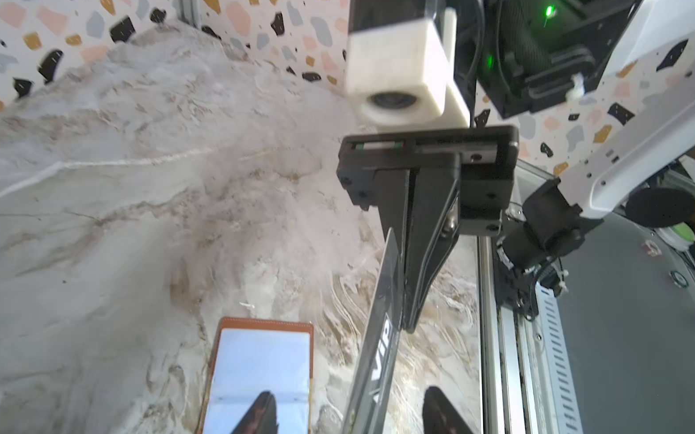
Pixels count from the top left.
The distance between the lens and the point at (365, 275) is 42 cm.
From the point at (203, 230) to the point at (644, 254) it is 90 cm.
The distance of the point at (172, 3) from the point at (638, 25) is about 78 cm.
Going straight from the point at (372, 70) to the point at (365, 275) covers 33 cm.
